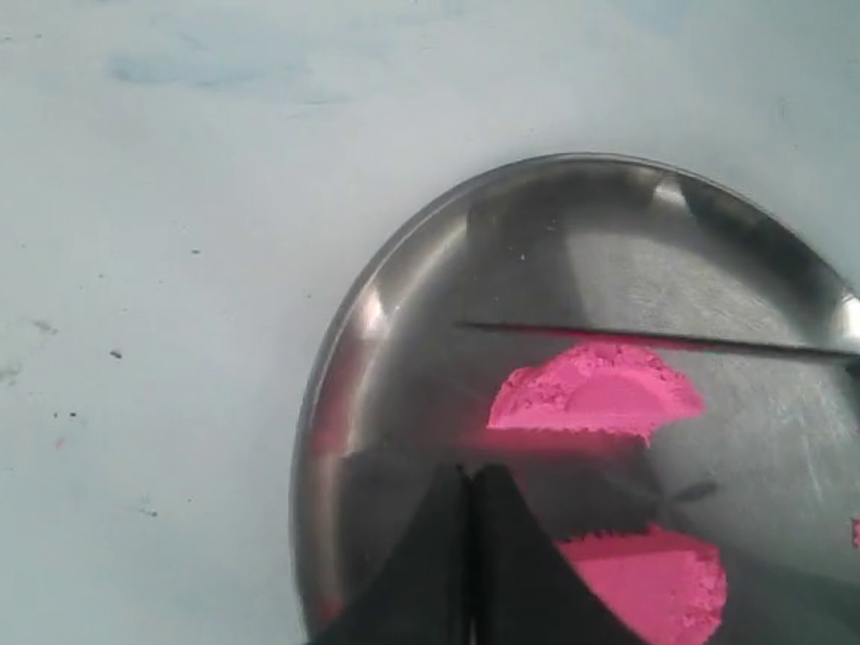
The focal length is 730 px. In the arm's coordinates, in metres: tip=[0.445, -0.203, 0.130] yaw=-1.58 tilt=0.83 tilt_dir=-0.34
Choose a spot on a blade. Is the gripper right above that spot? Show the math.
Blade: pixel (683, 342)
Spot straight below the gripper: (344, 575)
Error right in the image ≈ 0.124 m
Error up in the image ≈ 0.089 m
Image right, in the arm's axes = (cos(yaw), sin(yaw)) = (cos(-1.58), sin(-1.58)) = (-0.009, -1.000)
Image up, in the arm's axes = (-sin(yaw), cos(yaw)) = (1.000, -0.009)
Move = error right * image right + error up * image up = 0.124 * (-0.009, -1.000) + 0.089 * (1.000, -0.009) = (0.088, -0.125) m
Target = tip + move = (0.445, -0.203) + (0.088, -0.125) = (0.533, -0.328) m
Length of the move = sqrt(0.088^2 + (-0.125)^2) = 0.153 m
Lined up (within 0.02 m)? 0.153 >= 0.02, so no
